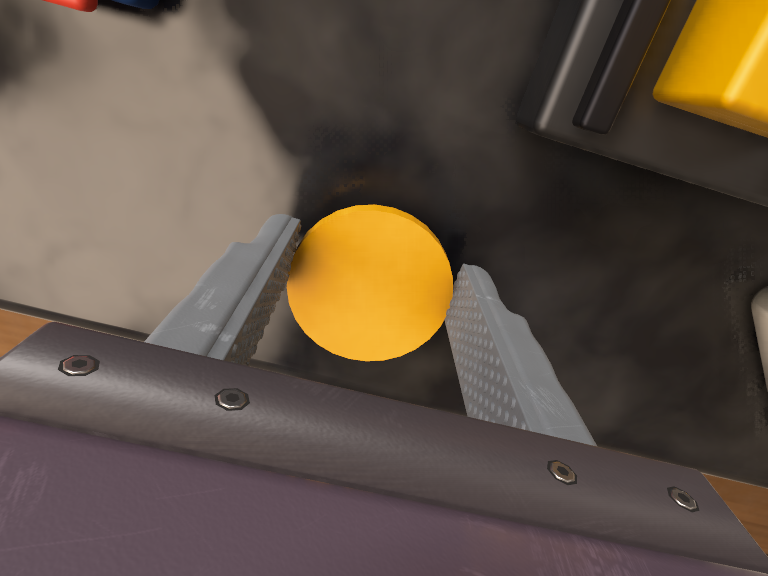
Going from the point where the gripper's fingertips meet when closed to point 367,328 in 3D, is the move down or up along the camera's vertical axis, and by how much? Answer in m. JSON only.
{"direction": "down", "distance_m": 0.024}

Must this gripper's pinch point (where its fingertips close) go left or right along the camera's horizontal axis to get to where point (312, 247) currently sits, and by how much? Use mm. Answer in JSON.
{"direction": "left", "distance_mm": 23}

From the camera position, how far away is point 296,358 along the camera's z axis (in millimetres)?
227

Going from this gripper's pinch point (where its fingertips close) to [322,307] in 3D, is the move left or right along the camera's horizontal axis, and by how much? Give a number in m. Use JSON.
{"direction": "left", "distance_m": 0.021}

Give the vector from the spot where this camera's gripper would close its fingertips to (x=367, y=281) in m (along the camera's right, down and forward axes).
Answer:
(-0.003, 0.005, -0.005)

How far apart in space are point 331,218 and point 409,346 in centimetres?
6.1

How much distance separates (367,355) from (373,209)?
0.201 feet

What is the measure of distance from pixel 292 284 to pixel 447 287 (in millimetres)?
59

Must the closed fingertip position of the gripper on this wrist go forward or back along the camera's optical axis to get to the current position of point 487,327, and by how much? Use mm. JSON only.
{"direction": "back", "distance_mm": 46}

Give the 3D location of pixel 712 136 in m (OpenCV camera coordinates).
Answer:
(0.107, -0.050, 0.155)

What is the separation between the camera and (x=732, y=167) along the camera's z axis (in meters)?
0.159

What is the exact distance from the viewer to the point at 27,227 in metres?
0.200

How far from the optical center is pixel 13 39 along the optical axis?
17.1 cm

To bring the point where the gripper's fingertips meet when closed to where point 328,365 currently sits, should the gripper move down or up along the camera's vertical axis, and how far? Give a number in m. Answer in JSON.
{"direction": "down", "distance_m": 0.045}

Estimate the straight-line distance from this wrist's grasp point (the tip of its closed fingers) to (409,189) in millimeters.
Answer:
36

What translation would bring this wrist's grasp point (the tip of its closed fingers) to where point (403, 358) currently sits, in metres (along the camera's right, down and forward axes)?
(0.013, 0.041, 0.042)

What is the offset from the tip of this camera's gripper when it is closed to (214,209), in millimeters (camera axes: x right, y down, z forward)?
(-67, -25, 11)

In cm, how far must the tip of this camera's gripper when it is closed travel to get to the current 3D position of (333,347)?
3.7

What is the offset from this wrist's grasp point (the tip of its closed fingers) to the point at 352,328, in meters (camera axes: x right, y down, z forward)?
(-0.009, 0.024, 0.004)

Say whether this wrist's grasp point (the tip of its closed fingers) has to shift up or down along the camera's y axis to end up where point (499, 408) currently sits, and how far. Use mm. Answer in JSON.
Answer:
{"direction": "down", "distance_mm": 37}
